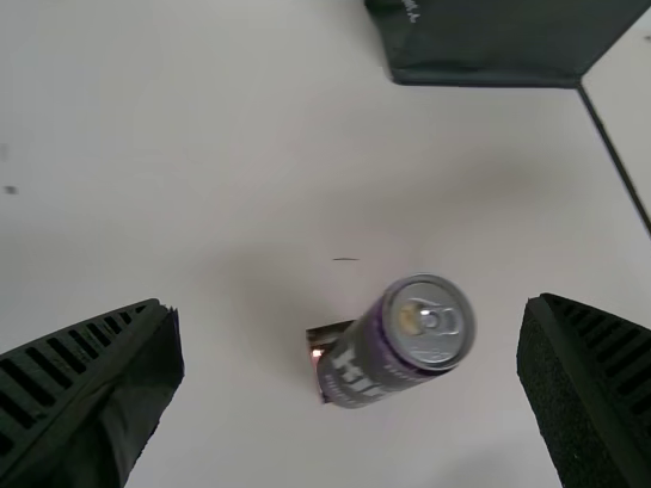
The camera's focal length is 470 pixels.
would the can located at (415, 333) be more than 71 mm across no
